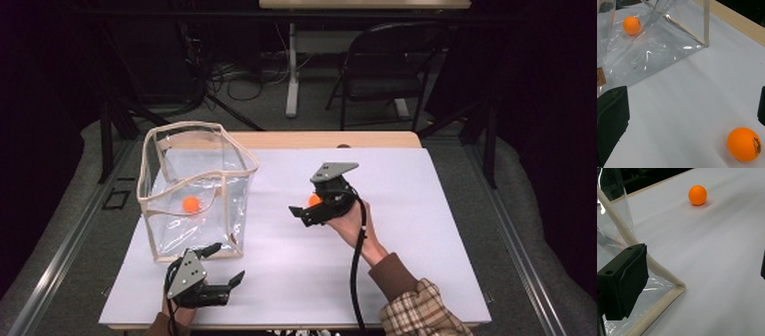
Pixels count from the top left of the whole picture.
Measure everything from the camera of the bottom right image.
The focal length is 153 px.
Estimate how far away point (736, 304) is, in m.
0.154
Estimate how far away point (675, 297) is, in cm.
16.4
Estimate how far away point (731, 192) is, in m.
0.377
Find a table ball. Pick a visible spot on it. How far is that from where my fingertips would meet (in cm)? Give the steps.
Where the fingertips would meet: pixel (707, 254), depth ~ 11.2 cm
Table ball: pixel (697, 194), depth ~ 31.4 cm
Forward = object depth - fingertip depth = 31.4 - 11.2 = 20.2 cm
Right of the fingertips ~ -0.3 cm
Down from the fingertips ~ -12.0 cm
Distance = sqrt(forward**2 + right**2 + down**2) = sqrt(20.2**2 + (-0.3)**2 + (-12.0)**2) = 23.5 cm
